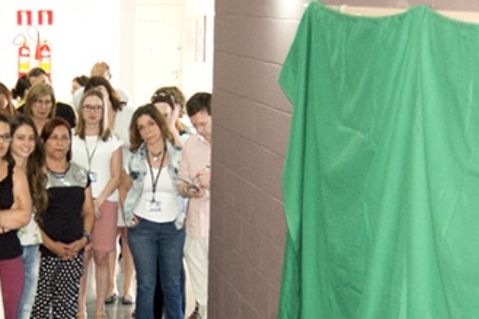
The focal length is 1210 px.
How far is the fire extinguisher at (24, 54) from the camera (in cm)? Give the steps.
Opposite edges: (20, 32), (26, 74)
True size ≈ 36.0 cm
Size in the image = √((26 - 20)² + (74 - 32)²) = 42 px
Distance = focal length × true size / size in the image = 1210 × 36.0 / 42 = 1037.1 cm
